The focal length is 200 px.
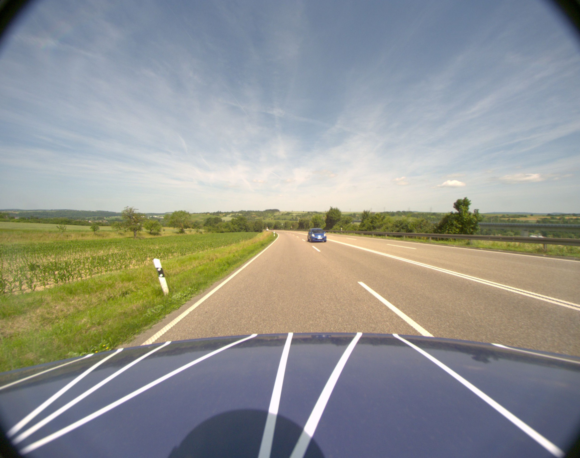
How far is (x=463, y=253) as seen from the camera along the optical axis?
11.8 m

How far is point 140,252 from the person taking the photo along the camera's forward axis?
1757cm

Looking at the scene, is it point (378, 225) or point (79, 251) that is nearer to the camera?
point (79, 251)

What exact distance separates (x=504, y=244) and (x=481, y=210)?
386 cm

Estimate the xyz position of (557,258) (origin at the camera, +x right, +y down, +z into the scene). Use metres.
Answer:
(11.78, 1.22, 9.01)

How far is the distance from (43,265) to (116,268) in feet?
15.9

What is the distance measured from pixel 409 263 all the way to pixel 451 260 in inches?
90.2

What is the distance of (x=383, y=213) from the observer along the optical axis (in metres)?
35.2

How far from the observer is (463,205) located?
700 inches

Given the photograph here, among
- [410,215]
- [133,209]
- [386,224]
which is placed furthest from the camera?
[133,209]

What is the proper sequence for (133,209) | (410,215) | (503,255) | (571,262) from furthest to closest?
1. (133,209)
2. (410,215)
3. (503,255)
4. (571,262)

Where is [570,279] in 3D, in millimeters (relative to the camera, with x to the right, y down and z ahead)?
(8070, 1397, 5883)

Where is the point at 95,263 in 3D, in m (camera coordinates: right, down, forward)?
(-10.62, 1.77, 11.05)

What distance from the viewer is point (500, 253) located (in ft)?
37.2

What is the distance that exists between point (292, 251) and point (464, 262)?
953 cm

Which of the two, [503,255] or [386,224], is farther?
[386,224]

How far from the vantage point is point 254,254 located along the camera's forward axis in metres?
13.5

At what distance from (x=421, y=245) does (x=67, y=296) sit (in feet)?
68.8

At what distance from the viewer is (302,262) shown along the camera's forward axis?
10.0 metres

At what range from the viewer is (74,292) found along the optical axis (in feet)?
19.9

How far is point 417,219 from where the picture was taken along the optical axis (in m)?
24.4

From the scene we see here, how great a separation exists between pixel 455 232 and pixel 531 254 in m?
7.95

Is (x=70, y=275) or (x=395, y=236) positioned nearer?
(x=70, y=275)
